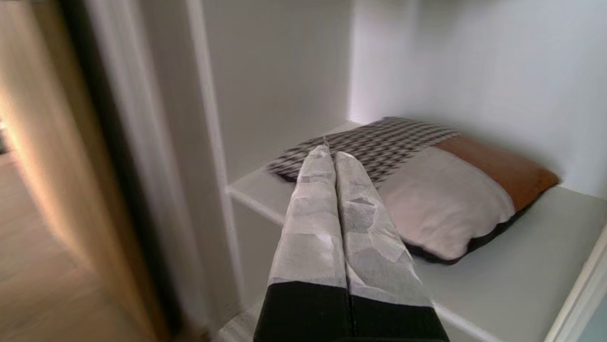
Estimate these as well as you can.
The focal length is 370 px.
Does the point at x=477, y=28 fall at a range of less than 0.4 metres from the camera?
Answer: No.
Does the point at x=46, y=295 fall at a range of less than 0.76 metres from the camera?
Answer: No.
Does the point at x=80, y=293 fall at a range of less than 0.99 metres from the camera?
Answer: No.
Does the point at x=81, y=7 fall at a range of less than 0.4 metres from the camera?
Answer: No.
